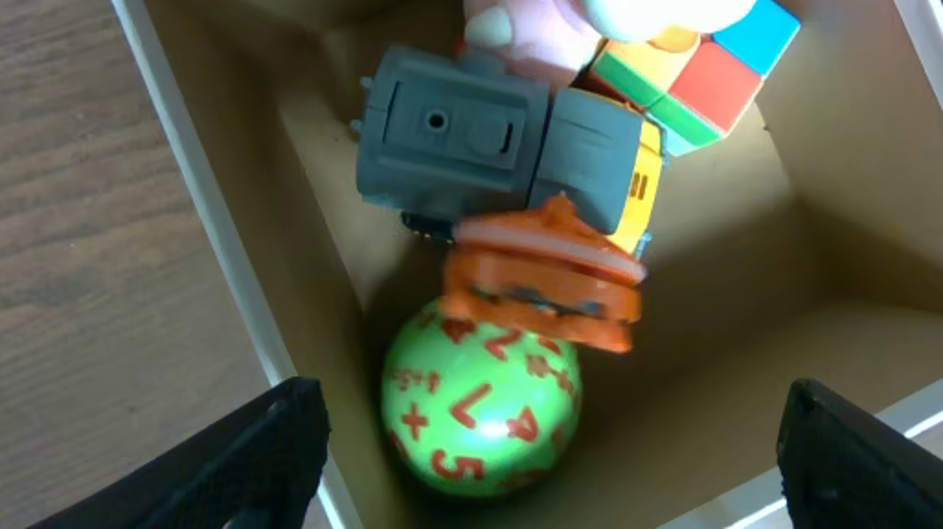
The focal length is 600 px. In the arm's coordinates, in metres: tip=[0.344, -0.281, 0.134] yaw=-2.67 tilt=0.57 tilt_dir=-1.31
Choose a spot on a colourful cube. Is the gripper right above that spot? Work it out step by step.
Colourful cube: pixel (756, 37)
Going straight down, the gripper lands at: (504, 343)
Error right in the picture ≈ 0.081 m
Error up in the picture ≈ 0.098 m
Picture right, in the arm's axes = (cos(yaw), sin(yaw)) = (cos(-2.67), sin(-2.67)) = (-0.891, -0.454)
Picture up, in the arm's axes = (-sin(yaw), cos(yaw)) = (0.454, -0.891)
Move = error right · picture right + error up · picture up = 0.081 · (-0.891, -0.454) + 0.098 · (0.454, -0.891) = (-0.028, -0.124) m
Goal = tip + move = (0.344, -0.281) + (-0.028, -0.124) = (0.316, -0.405) m
Distance to move = √((-0.028)² + (-0.124)²) = 0.127 m
Lined up (within 0.02 m)? 0.127 ≥ 0.02, so no
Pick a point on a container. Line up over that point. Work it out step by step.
Container: pixel (852, 258)
Going straight down, the gripper lands at: (504, 343)
Error right in the picture ≈ 0.136 m
Error up in the picture ≈ 0.026 m
Picture right, in the arm's axes = (cos(yaw), sin(yaw)) = (cos(-2.67), sin(-2.67)) = (-0.891, -0.454)
Picture up, in the arm's axes = (-sin(yaw), cos(yaw)) = (0.454, -0.891)
Move = error right · picture right + error up · picture up = 0.136 · (-0.891, -0.454) + 0.026 · (0.454, -0.891) = (-0.109, -0.085) m
Goal = tip + move = (0.344, -0.281) + (-0.109, -0.085) = (0.235, -0.366) m
Distance to move = √((-0.109)² + (-0.085)²) = 0.138 m
Lined up before the move (within 0.02 m)? 0.138 ≥ 0.02, so no
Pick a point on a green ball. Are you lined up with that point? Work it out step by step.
Green ball: pixel (484, 390)
Going straight down, the gripper lands at: (504, 343)
Error right in the picture ≈ -0.005 m
Error up in the picture ≈ -0.013 m
Picture right, in the arm's axes = (cos(yaw), sin(yaw)) = (cos(-2.67), sin(-2.67)) = (-0.891, -0.454)
Picture up, in the arm's axes = (-sin(yaw), cos(yaw)) = (0.454, -0.891)
Move = error right · picture right + error up · picture up = -0.005 · (-0.891, -0.454) + (-0.013) · (0.454, -0.891) = (-0.001, 0.014) m
Goal = tip + move = (0.344, -0.281) + (-0.001, 0.014) = (0.343, -0.267) m
Distance to move = √((-0.001)² + 0.014²) = 0.014 m
Lined up (within 0.02 m)? 0.014 < 0.02, so yes
